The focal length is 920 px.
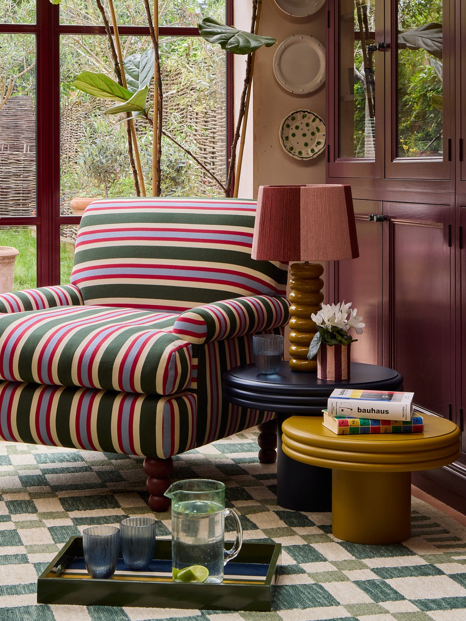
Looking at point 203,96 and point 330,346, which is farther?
point 203,96

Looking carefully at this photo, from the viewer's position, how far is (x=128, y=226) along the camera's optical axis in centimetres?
340

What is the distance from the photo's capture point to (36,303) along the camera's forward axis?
3165mm

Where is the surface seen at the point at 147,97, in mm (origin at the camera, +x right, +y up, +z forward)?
(-385, 960, 4089)

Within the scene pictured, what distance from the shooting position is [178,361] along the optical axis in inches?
101

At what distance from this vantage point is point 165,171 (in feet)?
14.0

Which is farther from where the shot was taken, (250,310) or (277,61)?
(277,61)

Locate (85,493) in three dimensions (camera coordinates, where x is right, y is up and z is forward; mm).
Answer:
(-461, -571, 2862)

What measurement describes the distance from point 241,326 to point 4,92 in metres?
1.85

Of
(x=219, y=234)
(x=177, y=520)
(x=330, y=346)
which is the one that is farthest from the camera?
(x=219, y=234)

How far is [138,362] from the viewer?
8.51 ft

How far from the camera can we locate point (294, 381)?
102 inches

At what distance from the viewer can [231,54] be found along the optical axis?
424 centimetres

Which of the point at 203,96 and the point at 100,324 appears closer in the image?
the point at 100,324

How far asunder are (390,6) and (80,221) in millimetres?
1664

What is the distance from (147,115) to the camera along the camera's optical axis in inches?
154

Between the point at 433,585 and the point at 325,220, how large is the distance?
107 centimetres

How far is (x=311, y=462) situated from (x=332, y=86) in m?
1.82

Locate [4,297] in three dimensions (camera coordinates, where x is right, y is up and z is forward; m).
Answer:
(-0.77, 0.04, 3.08)

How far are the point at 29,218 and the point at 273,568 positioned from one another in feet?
8.14

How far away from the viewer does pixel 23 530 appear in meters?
2.51

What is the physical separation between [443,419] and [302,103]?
73.4 inches

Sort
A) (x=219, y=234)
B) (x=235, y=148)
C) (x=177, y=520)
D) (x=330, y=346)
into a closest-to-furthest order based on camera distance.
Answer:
(x=177, y=520), (x=330, y=346), (x=219, y=234), (x=235, y=148)
